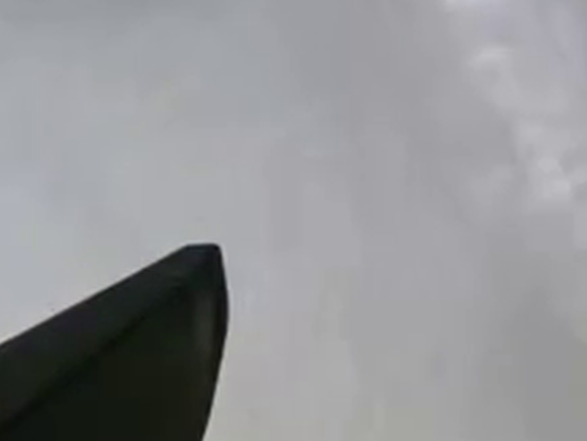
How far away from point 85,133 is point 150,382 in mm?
306

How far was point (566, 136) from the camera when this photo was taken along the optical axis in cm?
31.1

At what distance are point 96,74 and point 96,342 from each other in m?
0.333

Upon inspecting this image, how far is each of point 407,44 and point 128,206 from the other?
0.129 metres

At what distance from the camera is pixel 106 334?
0.277 feet

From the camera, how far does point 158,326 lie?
0.296 ft

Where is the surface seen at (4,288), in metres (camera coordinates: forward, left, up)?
(0.350, 0.106, -0.024)

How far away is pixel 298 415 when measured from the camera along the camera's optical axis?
288mm

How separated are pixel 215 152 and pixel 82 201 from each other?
0.181 feet

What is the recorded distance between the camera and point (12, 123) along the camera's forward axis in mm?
398

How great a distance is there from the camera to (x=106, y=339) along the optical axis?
83 millimetres

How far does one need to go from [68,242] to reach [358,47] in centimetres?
13.8

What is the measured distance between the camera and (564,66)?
0.328 m

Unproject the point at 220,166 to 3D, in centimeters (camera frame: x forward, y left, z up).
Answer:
(35.2, 2.7, 2.2)

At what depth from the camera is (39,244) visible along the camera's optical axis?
357 mm

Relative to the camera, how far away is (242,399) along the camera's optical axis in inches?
11.70

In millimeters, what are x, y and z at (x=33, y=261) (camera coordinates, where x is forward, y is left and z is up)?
(353, 96, -14)

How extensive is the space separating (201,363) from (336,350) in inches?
7.77
